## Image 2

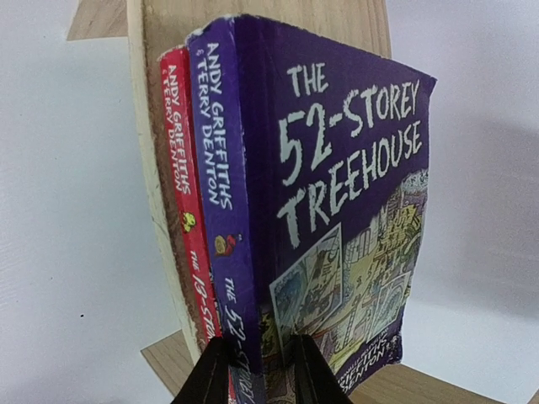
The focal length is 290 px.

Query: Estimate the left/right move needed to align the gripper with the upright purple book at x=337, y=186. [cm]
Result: 2.5 cm right
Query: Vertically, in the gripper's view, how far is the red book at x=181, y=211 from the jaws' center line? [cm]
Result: 4.4 cm up
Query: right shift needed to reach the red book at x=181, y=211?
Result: no
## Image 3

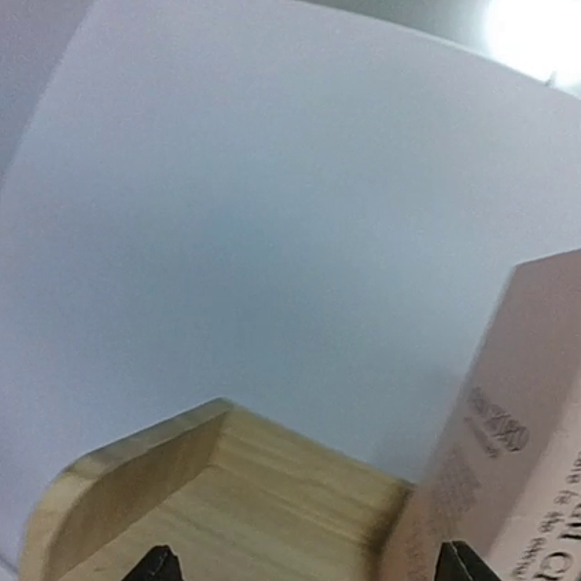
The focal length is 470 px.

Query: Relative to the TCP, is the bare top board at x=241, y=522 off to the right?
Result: no
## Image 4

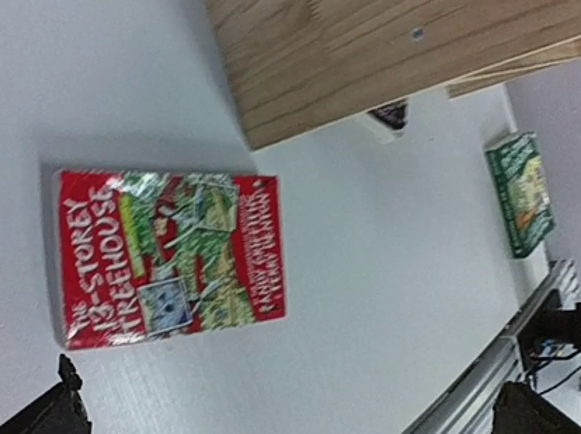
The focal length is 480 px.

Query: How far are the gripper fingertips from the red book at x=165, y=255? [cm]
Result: 28.2 cm
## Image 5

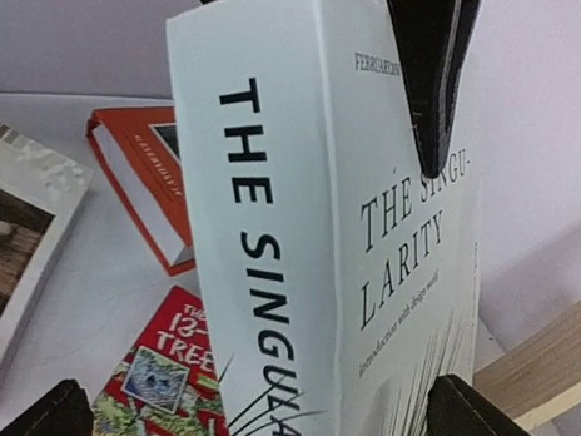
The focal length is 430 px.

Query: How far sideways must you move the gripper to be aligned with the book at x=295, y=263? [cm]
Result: 0.7 cm right
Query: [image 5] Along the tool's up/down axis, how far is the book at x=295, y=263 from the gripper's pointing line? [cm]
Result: 3.7 cm up
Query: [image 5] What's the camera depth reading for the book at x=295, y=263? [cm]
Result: 8.5 cm
